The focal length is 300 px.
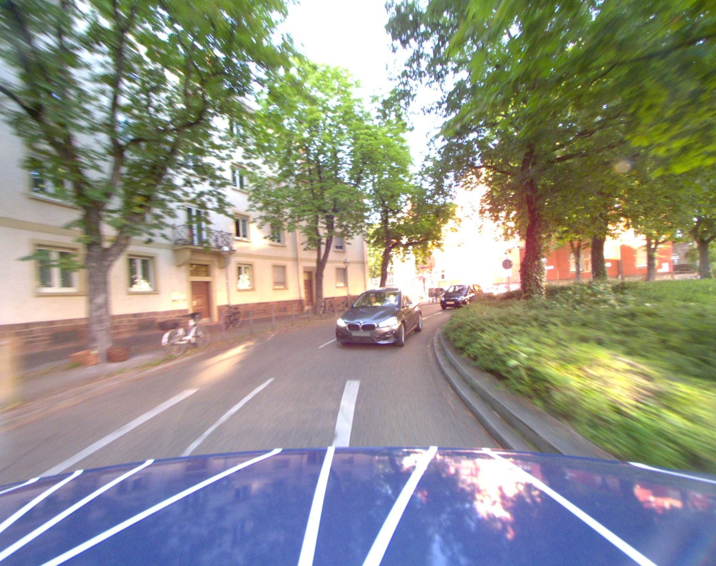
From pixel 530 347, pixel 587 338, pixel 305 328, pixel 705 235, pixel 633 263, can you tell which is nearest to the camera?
pixel 530 347

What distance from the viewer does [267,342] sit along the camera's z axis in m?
10.6

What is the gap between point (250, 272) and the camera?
18411 mm

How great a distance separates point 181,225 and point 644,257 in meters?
46.3

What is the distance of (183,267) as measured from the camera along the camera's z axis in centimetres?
1396

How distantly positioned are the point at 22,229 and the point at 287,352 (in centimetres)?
877

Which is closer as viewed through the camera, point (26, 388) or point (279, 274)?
point (26, 388)

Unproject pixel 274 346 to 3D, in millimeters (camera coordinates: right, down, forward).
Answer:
(-2799, 2077, 9648)

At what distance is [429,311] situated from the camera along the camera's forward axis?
19608 millimetres

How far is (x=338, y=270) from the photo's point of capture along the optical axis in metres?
25.9

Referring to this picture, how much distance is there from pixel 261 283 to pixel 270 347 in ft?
33.5

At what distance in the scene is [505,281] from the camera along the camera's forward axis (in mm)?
36065

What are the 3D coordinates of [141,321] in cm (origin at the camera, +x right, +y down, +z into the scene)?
(-903, 158, 1171)

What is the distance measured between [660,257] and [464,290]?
30.2 meters

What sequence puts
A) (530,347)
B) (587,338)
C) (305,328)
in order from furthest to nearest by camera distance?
(305,328)
(587,338)
(530,347)

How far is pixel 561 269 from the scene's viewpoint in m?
37.7

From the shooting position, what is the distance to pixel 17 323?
25.8 feet

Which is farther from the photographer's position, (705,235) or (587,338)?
(705,235)

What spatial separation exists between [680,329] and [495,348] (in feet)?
9.18

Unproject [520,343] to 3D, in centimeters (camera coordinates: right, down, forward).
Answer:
(249, 95, 493)

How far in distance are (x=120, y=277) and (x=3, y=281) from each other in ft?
11.4

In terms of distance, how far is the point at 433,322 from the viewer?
1385 centimetres

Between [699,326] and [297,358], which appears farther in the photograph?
[297,358]
